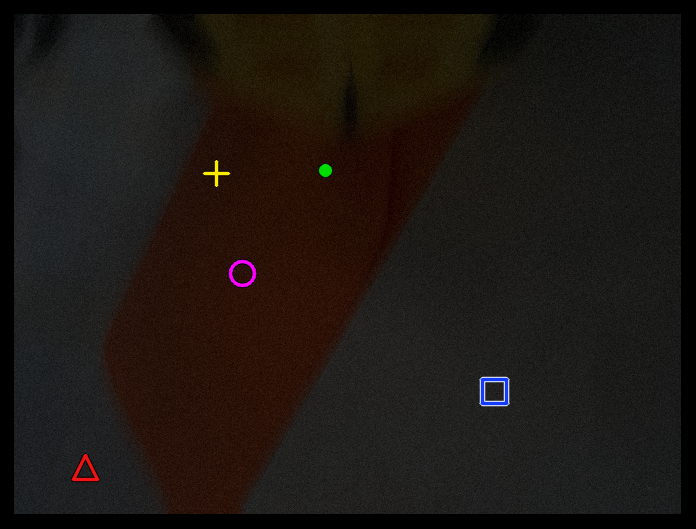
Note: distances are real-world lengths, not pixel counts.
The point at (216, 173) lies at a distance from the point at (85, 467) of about 11.6 cm.
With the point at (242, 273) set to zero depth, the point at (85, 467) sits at 3.6 cm.
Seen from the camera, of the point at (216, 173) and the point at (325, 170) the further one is the point at (216, 173).
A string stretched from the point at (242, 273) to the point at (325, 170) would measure 3.6 cm.
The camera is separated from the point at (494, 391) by 6.2 cm.
